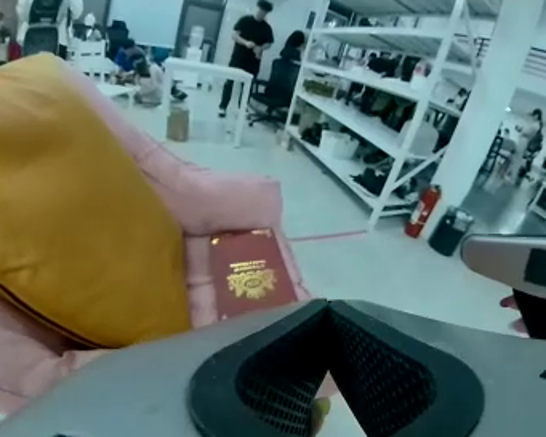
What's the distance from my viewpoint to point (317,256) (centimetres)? Approx. 135.3 centimetres.
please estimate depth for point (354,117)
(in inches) Approx. 79.8 inches.
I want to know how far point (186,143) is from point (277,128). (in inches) Approx. 55.9 inches.
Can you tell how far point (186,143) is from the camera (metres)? Approx. 2.254 metres.
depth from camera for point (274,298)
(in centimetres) Approx. 51.1 centimetres.
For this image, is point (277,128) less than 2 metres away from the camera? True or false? False.
